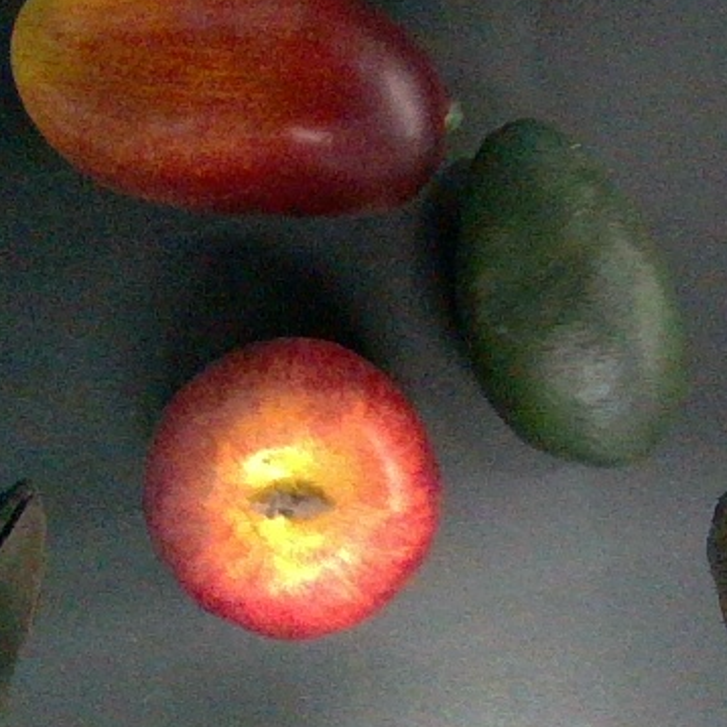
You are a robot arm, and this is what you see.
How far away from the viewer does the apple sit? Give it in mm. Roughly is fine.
roughly 184 millimeters
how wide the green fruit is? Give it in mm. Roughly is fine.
roughly 53 millimeters
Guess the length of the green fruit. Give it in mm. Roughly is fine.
roughly 94 millimeters
